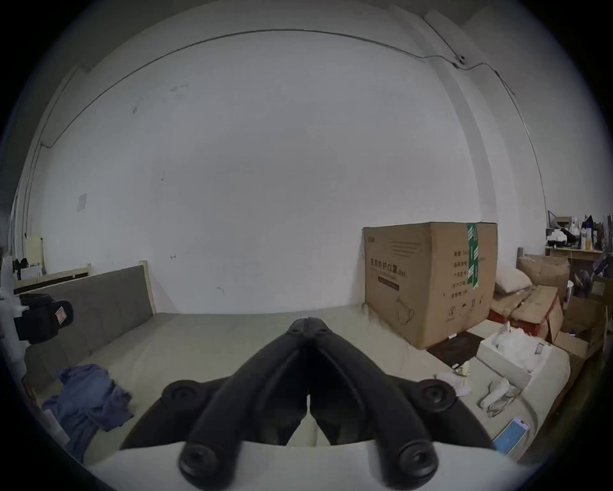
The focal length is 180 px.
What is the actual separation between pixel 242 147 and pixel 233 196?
0.328 meters

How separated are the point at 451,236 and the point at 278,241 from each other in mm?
881

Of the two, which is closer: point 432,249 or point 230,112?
point 432,249

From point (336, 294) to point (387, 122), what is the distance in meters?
1.316

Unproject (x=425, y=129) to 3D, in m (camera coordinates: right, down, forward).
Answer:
(1.012, -0.989, 1.117)

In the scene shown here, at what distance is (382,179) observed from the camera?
1106 millimetres

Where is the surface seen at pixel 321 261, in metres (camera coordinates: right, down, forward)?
(0.089, 0.094, 1.098)

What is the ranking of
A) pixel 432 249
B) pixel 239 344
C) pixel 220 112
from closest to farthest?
pixel 432 249
pixel 239 344
pixel 220 112

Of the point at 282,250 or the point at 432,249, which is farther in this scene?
the point at 282,250

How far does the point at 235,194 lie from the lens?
1.019m

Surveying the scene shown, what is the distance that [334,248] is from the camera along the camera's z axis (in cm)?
110.3

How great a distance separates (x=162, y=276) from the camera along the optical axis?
0.978 metres

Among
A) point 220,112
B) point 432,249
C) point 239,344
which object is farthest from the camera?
point 220,112

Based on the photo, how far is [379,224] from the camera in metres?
1.125

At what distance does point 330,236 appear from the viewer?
1096 millimetres

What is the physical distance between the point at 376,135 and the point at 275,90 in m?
0.806

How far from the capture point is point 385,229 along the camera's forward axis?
33.59 inches

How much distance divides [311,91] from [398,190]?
963mm

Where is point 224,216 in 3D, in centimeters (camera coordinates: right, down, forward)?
(-49.4, -17.9, 101.9)

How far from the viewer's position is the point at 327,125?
104.8 cm

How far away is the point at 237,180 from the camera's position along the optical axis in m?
1.015

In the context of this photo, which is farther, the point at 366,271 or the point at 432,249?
the point at 366,271

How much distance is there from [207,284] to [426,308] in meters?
1.171
